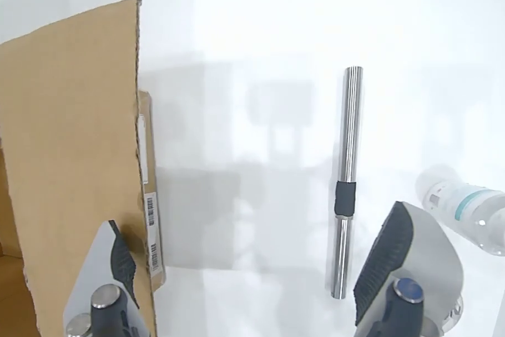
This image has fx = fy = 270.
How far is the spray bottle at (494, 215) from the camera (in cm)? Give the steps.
Real size ≈ 3.9 cm
Edges: (481, 248), (504, 192)
Apparent size = √((504 − 481)² + (248 − 192)²) = 61 px
Depth = focal length × real size ÷ apparent size = 270 × 3.9 ÷ 61 = 17.3 cm
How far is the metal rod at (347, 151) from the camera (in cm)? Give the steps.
Real size ≈ 23.3 cm
Edges: (338, 299), (353, 66)
Apparent size = √((353 − 338)² + (299 − 66)²) = 233 px
Depth = focal length × real size ÷ apparent size = 270 × 23.3 ÷ 233 = 27.0 cm
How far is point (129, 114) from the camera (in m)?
0.125
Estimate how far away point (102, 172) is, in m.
0.138
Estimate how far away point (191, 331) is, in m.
0.358
